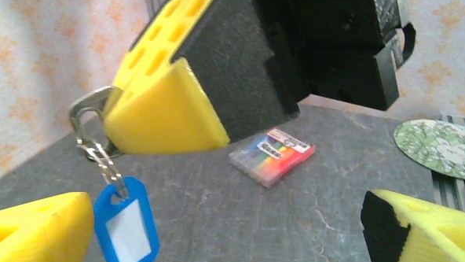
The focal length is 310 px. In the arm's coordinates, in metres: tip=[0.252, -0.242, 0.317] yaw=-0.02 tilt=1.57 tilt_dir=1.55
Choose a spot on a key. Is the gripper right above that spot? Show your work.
Key: at (93, 108)
Going straight down, the gripper lands: below the image
Gap right in the image: about -0.043 m
Gap up in the image: about 0.020 m
Image right, in the arm's axes = (cos(yaw), sin(yaw)) = (cos(-0.02), sin(-0.02)) = (1.000, -0.020)
Image up, in the arm's axes = (-sin(yaw), cos(yaw)) = (0.020, 1.000)
Move = gap right * image right + gap up * image up = -0.043 * (1.000, -0.020) + 0.020 * (0.020, 1.000) = (-0.043, 0.021) m
New position = tip + move = (0.252, -0.242) + (-0.043, 0.021) = (0.209, -0.221) m
Distance to move = sqrt((-0.043)^2 + 0.021^2) = 0.048 m
Lined up (within 0.02 m)? 0.048 >= 0.02, so no
